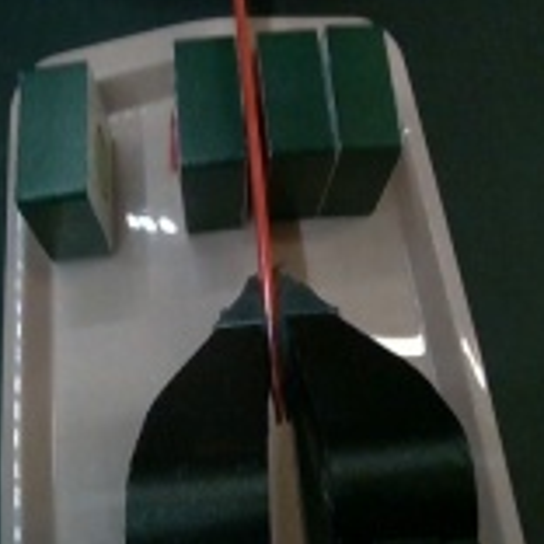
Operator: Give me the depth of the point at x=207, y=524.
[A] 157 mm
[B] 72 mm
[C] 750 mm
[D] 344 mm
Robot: [B]
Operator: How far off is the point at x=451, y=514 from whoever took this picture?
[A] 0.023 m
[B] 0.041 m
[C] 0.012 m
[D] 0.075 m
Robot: [D]
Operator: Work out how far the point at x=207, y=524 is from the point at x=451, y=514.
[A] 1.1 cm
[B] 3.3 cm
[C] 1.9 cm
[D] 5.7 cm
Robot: [B]
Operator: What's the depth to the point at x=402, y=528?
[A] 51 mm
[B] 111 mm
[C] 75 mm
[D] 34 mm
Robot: [C]
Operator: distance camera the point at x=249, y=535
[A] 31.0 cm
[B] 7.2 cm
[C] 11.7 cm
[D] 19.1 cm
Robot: [B]
